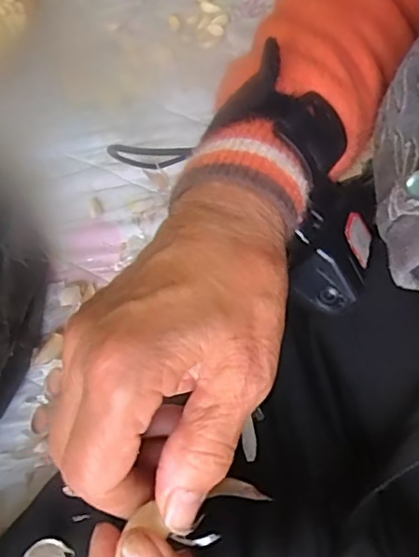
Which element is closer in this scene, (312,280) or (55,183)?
(312,280)

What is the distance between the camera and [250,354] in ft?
0.616

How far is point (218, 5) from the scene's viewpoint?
2.229 feet

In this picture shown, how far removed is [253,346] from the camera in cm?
18.9

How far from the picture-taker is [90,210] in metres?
0.504

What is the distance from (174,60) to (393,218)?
18.86 inches

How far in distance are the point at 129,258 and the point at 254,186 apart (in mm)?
287

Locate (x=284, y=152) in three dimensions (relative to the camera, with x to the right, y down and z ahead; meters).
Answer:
(0.028, -0.049, 0.220)

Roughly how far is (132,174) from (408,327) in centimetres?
33.4

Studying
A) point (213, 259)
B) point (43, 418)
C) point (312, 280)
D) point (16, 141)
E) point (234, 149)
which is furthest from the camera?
point (16, 141)

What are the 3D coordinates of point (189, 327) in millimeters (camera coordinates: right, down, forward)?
(-7, 15, 182)

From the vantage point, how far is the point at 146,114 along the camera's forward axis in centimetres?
57.7

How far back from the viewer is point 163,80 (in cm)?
59.9

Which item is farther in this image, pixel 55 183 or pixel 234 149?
pixel 55 183

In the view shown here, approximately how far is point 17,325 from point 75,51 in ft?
1.210

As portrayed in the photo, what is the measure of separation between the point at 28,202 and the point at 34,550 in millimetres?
330

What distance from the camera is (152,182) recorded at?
52.2cm

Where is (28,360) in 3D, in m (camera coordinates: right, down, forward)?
(-0.137, 0.062, 0.413)

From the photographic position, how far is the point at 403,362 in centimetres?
25.9

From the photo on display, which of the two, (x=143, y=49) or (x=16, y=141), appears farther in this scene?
(x=143, y=49)

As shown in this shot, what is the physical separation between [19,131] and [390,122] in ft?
1.391

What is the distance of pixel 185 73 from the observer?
1.987 ft

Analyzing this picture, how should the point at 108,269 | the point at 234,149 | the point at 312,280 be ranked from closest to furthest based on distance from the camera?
the point at 234,149 → the point at 312,280 → the point at 108,269
